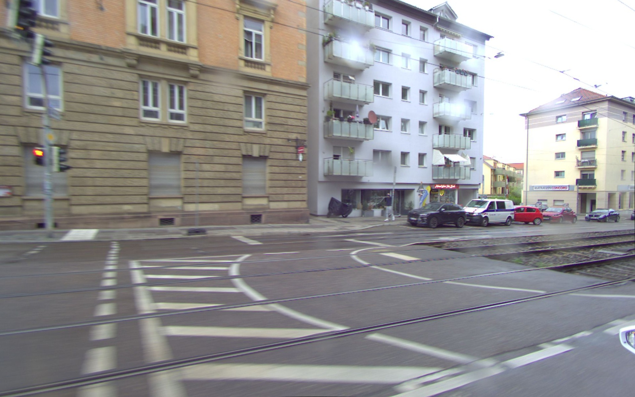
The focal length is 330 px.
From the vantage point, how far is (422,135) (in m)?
29.3

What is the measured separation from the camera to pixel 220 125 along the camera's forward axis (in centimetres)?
1678

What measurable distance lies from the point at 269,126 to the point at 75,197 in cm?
954

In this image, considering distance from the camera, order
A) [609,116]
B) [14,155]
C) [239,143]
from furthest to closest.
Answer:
[609,116] → [239,143] → [14,155]

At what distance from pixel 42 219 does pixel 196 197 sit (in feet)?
19.9

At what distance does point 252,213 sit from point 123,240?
695 cm

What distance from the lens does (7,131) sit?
41.9 feet

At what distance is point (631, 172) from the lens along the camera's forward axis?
169ft

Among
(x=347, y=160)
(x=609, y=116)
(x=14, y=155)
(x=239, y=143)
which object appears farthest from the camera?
(x=609, y=116)

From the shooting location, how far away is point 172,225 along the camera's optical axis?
15.6m

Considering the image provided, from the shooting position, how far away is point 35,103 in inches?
536

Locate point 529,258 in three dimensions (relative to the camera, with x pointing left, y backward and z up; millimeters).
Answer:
(-6321, -9833, -1659)

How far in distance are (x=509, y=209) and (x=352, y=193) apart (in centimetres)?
1228

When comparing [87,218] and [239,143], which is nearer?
[87,218]

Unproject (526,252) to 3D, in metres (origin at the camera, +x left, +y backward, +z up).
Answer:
(-6.61, -10.43, -1.60)

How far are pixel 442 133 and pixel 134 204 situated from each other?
968 inches

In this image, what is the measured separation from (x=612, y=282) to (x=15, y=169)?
19172 millimetres

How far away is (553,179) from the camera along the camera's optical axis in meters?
50.6

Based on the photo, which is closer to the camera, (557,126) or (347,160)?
(347,160)

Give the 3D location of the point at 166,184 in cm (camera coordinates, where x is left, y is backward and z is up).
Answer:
(752, -1594, 76)

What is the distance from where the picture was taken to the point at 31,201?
13285mm

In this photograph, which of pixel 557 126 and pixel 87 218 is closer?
pixel 87 218

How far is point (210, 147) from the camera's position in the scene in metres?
16.6
